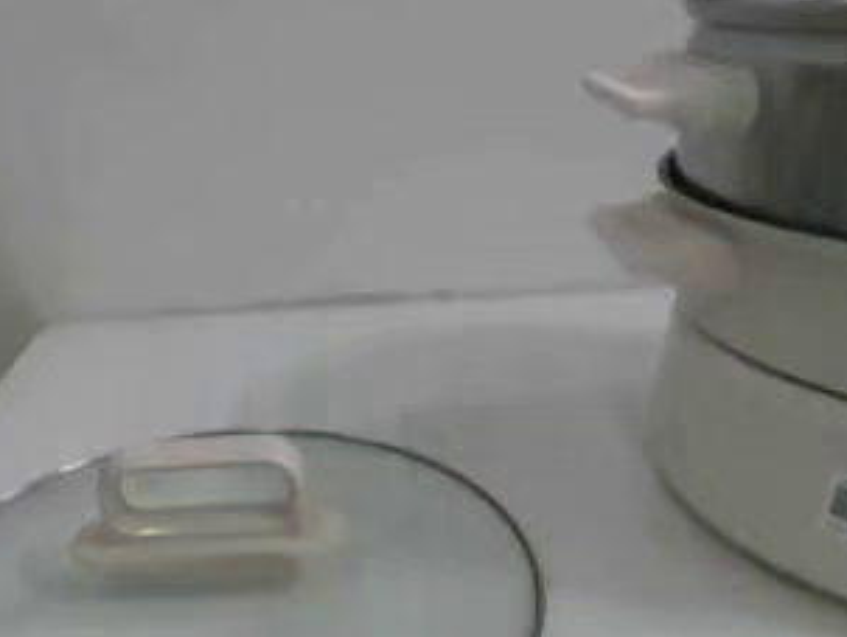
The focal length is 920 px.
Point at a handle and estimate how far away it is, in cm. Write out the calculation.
Location: (691, 94)
Opposite edges: (590, 94), (758, 94)
Size in the image = 758 − 590 = 168 px
True size ≈ 6.6 cm
Depth = focal length × true size ÷ size in the image = 920 × 6.6 ÷ 168 = 36.1 cm
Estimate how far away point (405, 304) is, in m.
0.718
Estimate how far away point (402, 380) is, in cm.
59.6
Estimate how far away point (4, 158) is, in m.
0.685
